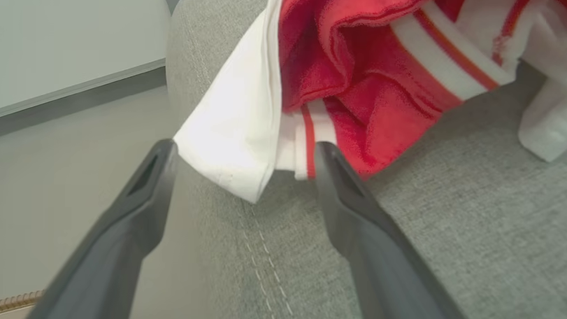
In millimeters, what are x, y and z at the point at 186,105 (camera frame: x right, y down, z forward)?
(-73, -40, 248)

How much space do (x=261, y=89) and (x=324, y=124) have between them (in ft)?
0.095

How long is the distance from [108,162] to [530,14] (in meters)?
0.668

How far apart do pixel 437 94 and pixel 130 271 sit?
110 mm

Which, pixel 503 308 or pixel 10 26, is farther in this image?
pixel 10 26

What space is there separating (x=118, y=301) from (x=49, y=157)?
0.742 meters

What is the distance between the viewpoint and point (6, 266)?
50.5cm

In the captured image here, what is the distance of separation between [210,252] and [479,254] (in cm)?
12.0

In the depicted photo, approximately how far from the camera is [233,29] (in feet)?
0.804

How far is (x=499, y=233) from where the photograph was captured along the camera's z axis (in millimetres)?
124

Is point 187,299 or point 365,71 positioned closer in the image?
point 365,71

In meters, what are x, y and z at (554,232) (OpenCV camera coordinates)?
(0.085, 0.023, 0.121)

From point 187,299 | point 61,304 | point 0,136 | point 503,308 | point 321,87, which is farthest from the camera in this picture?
point 0,136

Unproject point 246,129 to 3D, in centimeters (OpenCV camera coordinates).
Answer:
(-1.6, -1.3, 14.5)

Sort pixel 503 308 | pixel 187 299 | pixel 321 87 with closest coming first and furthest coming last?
pixel 503 308
pixel 321 87
pixel 187 299

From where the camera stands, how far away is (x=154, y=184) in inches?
3.38

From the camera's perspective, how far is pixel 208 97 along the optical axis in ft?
0.533

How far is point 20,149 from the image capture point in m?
0.675

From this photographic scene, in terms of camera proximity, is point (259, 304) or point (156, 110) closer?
point (259, 304)

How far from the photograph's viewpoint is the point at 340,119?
0.454ft

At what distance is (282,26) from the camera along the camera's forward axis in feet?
0.418

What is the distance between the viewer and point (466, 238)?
0.412 ft

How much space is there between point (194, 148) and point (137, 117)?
0.633 m
